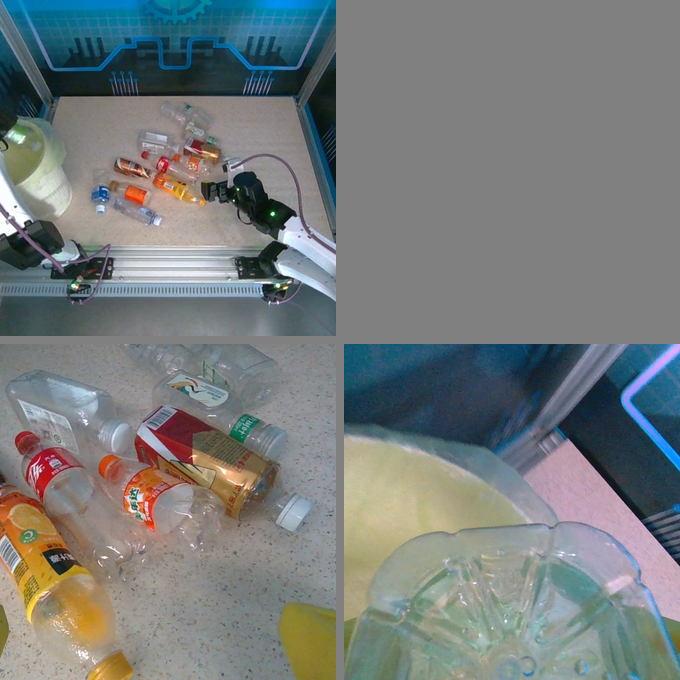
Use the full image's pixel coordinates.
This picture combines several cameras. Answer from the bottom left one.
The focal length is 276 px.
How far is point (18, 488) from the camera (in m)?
0.33
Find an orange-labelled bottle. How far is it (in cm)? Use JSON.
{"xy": [45, 569], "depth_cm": 22.2}
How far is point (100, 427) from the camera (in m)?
0.31
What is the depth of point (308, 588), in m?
0.23
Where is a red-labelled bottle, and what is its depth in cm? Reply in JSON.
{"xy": [74, 505], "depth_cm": 26.7}
